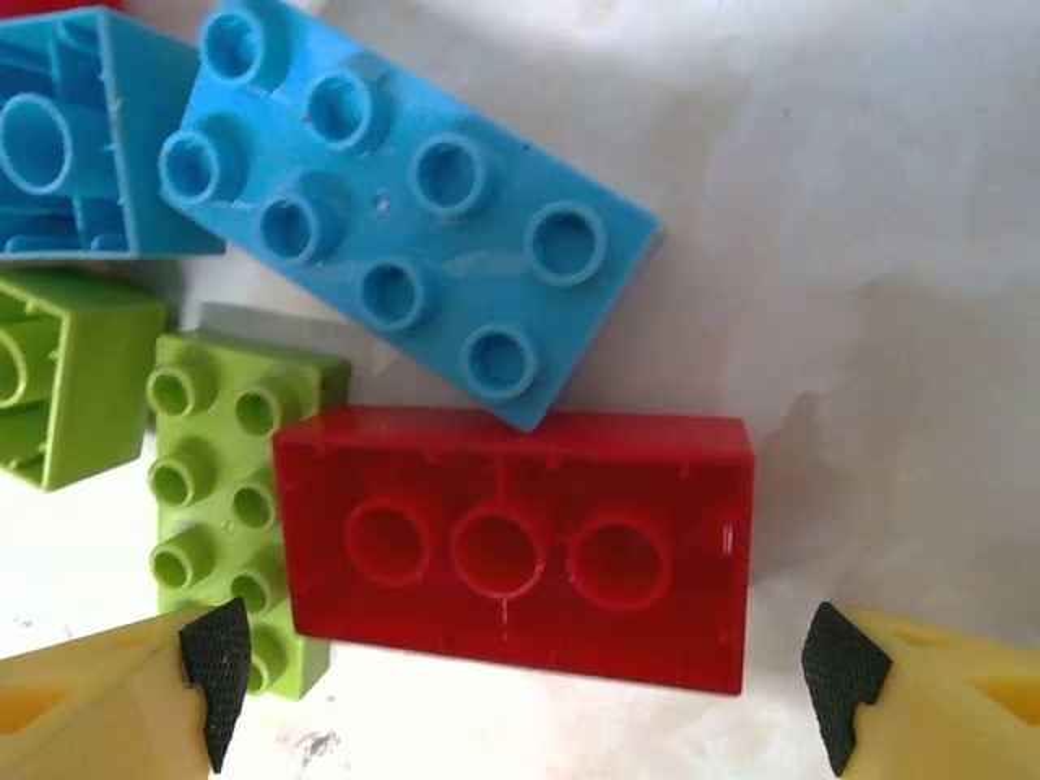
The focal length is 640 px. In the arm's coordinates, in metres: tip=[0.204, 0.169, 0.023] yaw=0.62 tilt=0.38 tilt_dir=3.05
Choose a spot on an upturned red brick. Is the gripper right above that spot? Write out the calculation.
Upturned red brick: pixel (512, 545)
Spot straight below the gripper: (524, 638)
Gap right in the picture ≈ -0.002 m
Gap up in the picture ≈ 0.015 m
Picture right, in the arm's axes = (cos(yaw), sin(yaw)) = (cos(0.62), sin(0.62)) = (0.814, 0.581)
Picture up, in the arm's axes = (-sin(yaw), cos(yaw)) = (-0.581, 0.814)
Move = gap right * picture right + gap up * picture up = -0.002 * (0.814, 0.581) + 0.015 * (-0.581, 0.814) = (-0.010, 0.011) m
Target = tip + move = (0.204, 0.169) + (-0.010, 0.011) = (0.194, 0.180) m
Distance to move = sqrt((-0.010)^2 + 0.011^2) = 0.015 m
Lined up (within 0.02 m)? 0.015 < 0.02, so yes
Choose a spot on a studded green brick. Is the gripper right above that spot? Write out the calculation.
Studded green brick: pixel (220, 504)
Spot straight below the gripper: (524, 638)
Gap right in the picture ≈ -0.056 m
Gap up in the picture ≈ 0.013 m
Picture right, in the arm's axes = (cos(yaw), sin(yaw)) = (cos(0.62), sin(0.62)) = (0.814, 0.581)
Picture up, in the arm's axes = (-sin(yaw), cos(yaw)) = (-0.581, 0.814)
Move = gap right * picture right + gap up * picture up = -0.056 * (0.814, 0.581) + 0.013 * (-0.581, 0.814) = (-0.053, -0.022) m
Target = tip + move = (0.204, 0.169) + (-0.053, -0.022) = (0.151, 0.147) m
Distance to move = sqrt((-0.053)^2 + (-0.022)^2) = 0.057 m
Lined up (within 0.02 m)? 0.057 >= 0.02, so no
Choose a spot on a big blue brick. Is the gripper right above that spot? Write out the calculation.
Big blue brick: pixel (415, 212)
Spot straight below the gripper: (524, 638)
Gap right in the picture ≈ -0.014 m
Gap up in the picture ≈ 0.060 m
Picture right, in the arm's axes = (cos(yaw), sin(yaw)) = (cos(0.62), sin(0.62)) = (0.814, 0.581)
Picture up, in the arm's axes = (-sin(yaw), cos(yaw)) = (-0.581, 0.814)
Move = gap right * picture right + gap up * picture up = -0.014 * (0.814, 0.581) + 0.060 * (-0.581, 0.814) = (-0.046, 0.041) m
Target = tip + move = (0.204, 0.169) + (-0.046, 0.041) = (0.158, 0.210) m
Distance to move = sqrt((-0.046)^2 + 0.041^2) = 0.062 m
Lined up (within 0.02 m)? 0.062 >= 0.02, so no
